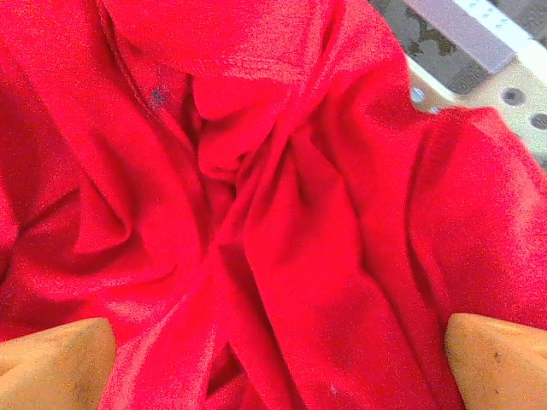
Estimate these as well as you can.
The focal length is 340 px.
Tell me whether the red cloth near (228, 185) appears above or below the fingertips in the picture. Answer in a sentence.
In the picture, the red cloth near (228, 185) is above the fingertips.

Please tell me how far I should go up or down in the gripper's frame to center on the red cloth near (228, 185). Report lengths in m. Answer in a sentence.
The up/down offset of the red cloth near (228, 185) from the tool axis, in the gripper frame, is 0.021 meters up.

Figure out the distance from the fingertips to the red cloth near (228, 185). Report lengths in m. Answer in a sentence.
From the end effector fingertips to the red cloth it is 0.064 meters.

